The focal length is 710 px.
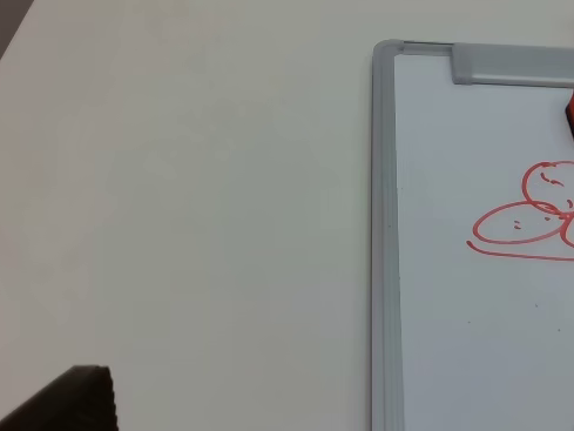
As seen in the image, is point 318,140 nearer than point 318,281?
No

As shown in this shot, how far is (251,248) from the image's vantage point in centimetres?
45.5

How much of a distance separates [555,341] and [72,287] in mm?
287

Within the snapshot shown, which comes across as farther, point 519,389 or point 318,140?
point 318,140

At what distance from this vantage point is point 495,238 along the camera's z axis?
1.505 feet

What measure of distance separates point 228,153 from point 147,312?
13.8 cm

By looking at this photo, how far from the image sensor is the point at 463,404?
0.387 meters

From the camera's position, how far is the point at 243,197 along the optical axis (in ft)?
1.583

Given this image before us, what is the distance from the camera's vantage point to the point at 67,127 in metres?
0.527

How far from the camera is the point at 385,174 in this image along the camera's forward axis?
19.48 inches

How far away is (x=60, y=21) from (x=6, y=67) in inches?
2.65

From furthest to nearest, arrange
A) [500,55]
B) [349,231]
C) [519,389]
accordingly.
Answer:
[500,55], [349,231], [519,389]

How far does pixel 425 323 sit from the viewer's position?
41.9cm

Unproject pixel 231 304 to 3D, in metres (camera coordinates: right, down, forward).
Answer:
(-0.033, 0.053, 0.429)

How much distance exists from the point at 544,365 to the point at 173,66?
0.355 meters

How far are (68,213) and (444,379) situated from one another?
0.853 feet

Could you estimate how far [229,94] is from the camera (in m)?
0.550

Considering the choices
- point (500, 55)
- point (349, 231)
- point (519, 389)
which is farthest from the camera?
point (500, 55)

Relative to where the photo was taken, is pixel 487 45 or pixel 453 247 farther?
pixel 487 45

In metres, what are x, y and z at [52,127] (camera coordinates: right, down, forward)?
(-0.169, -0.064, 0.527)

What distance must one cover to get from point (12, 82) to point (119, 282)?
0.215 meters

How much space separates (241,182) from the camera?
1.614ft

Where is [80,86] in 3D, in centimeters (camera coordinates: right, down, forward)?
(-15.8, -9.9, 55.7)
